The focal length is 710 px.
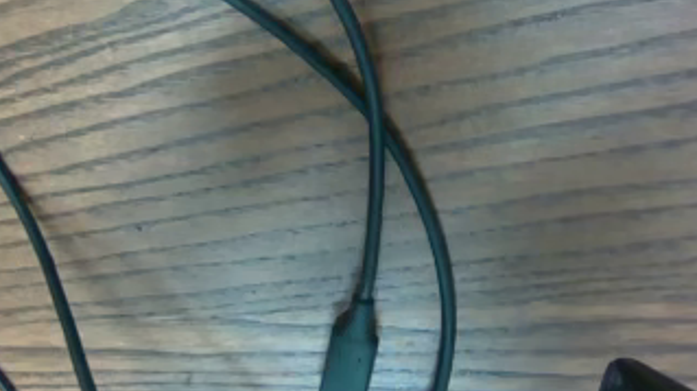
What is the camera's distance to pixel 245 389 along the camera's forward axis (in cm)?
23.3

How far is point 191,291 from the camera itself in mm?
224

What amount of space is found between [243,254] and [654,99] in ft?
0.402

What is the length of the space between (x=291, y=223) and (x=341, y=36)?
5.8 centimetres

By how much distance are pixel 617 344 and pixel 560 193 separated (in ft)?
0.159

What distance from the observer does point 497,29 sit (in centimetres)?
19.3

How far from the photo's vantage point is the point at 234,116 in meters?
0.205

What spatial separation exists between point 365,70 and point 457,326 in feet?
0.269

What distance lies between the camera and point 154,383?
236mm

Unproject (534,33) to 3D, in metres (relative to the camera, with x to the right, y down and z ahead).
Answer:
(0.049, -0.043, 0.193)

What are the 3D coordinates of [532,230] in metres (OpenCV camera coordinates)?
(0.051, 0.009, 0.210)

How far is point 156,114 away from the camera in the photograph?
0.206 meters

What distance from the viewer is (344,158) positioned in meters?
0.207

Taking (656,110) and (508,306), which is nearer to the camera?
(656,110)

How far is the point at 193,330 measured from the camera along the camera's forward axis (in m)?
0.228

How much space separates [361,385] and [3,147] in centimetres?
13.4

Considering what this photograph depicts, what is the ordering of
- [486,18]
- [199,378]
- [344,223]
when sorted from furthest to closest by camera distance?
[199,378]
[344,223]
[486,18]

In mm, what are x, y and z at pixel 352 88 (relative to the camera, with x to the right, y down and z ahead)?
(1, -30, 198)

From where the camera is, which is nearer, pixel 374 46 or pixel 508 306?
pixel 374 46

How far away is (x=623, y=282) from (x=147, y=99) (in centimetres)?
14.6

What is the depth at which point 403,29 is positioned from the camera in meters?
0.194

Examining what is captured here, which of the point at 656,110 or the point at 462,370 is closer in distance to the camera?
the point at 656,110

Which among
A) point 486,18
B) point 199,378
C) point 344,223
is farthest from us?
point 199,378
